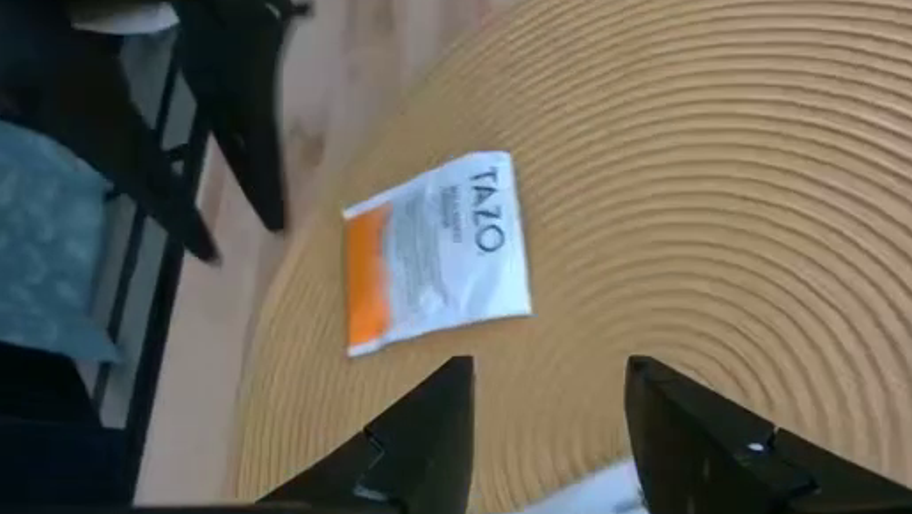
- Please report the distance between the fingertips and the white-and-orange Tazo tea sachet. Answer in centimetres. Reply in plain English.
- Distance from the claw tips to the white-and-orange Tazo tea sachet is estimated at 12.2 cm.
